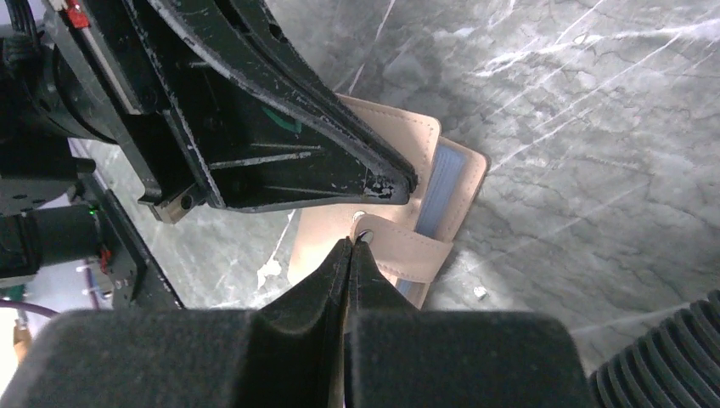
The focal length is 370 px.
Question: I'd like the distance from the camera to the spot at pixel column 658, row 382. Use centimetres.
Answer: 11cm

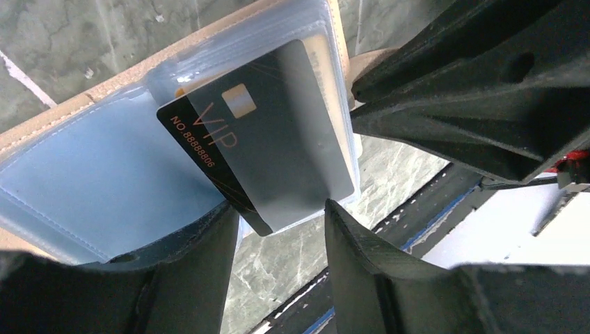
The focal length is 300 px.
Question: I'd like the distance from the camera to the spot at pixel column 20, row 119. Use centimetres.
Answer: 9cm

